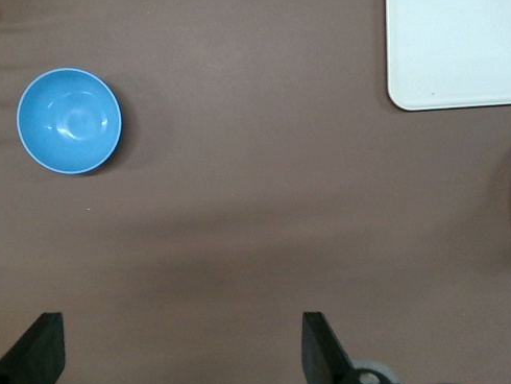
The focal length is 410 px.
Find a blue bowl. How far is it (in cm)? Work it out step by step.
Position in the image: (68, 114)
Opposite edges: (31, 83), (106, 158)
Span in the image = sqrt((106 - 31)^2 + (158 - 83)^2) = 106 px
True span: about 13.4 cm
Depth = focal length * true span / span in the image = 410 * 13.4 / 106 = 51.8 cm
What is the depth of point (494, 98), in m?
0.55
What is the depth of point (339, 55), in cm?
55.1
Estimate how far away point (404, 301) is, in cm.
58.3
